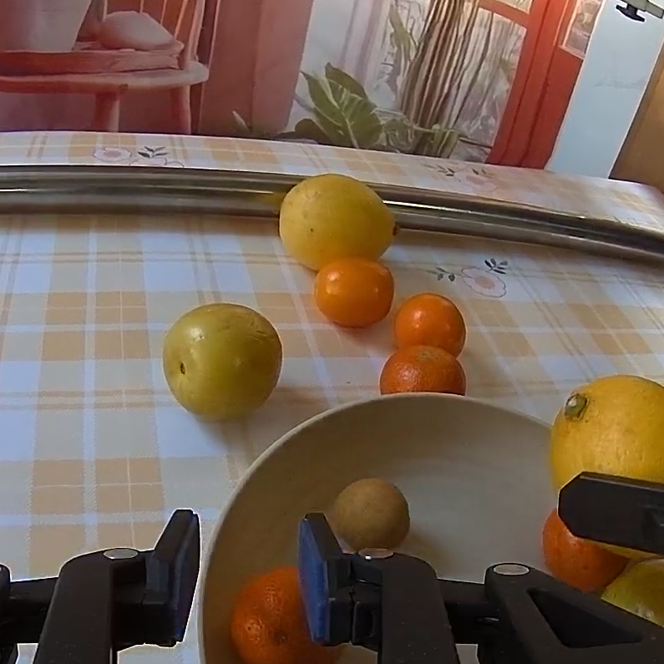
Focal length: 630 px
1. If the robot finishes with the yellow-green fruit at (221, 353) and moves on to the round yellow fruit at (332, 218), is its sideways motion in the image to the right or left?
Right.
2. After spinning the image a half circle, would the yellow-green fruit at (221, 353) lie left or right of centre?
Right.
